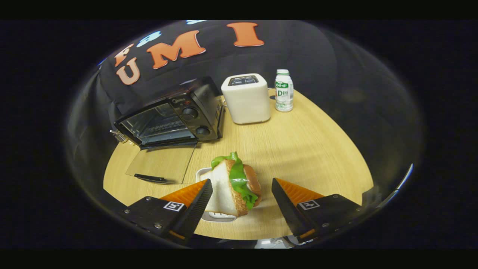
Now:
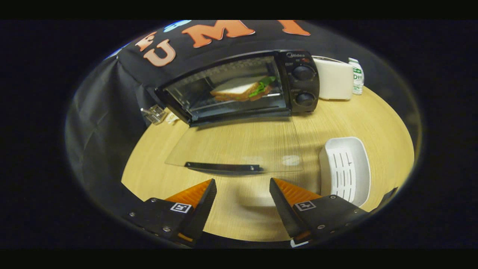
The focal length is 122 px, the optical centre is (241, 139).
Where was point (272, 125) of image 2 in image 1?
[187, 150]
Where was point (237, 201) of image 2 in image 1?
hidden
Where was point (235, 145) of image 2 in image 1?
[164, 164]
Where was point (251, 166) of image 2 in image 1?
[169, 179]
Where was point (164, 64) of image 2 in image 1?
[130, 83]
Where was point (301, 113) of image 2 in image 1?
[210, 140]
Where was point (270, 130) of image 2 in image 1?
[185, 154]
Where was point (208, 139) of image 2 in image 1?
[151, 158]
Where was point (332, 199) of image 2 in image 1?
on the gripper
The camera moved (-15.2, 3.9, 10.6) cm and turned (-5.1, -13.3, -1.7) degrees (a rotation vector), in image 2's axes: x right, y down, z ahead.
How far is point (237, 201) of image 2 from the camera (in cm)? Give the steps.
Same point in image 1: hidden, so can't triangulate
Depth ≈ 18.9 cm
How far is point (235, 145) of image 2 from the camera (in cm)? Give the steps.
Same point in image 1: (164, 164)
Lens distortion: too large to triangulate
Depth ≈ 27.6 cm
